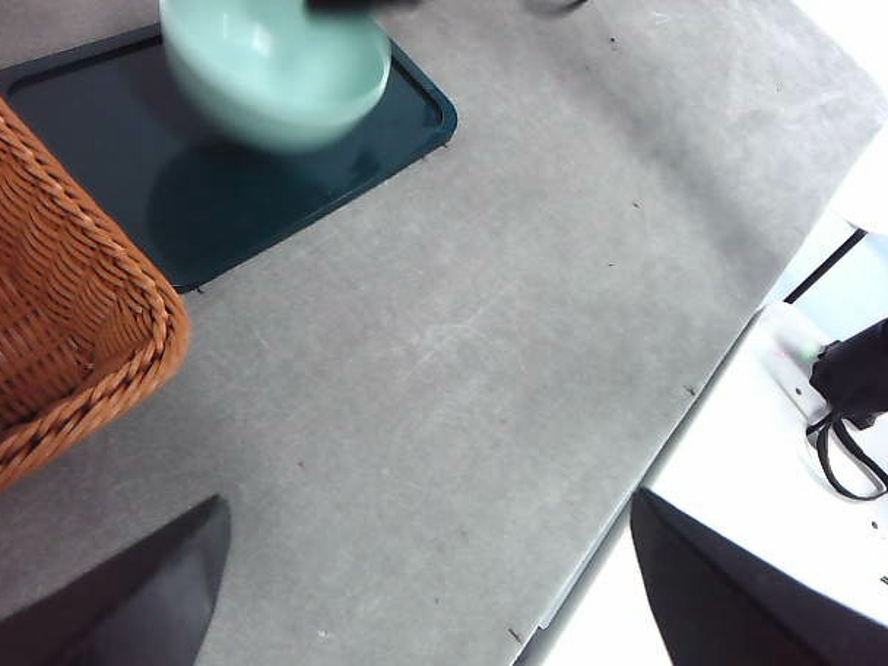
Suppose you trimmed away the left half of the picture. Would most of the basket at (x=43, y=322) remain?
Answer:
No.
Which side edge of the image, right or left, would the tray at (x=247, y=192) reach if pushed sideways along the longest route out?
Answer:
Right.
